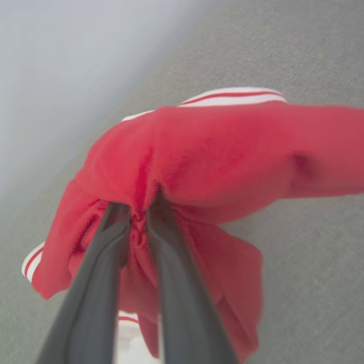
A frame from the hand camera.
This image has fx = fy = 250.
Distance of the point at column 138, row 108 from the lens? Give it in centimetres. 31.4 cm
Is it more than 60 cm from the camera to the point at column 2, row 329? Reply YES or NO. NO
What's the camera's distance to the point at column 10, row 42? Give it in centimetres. 28.0 cm
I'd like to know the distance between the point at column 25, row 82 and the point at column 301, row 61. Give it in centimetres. 36.1 cm
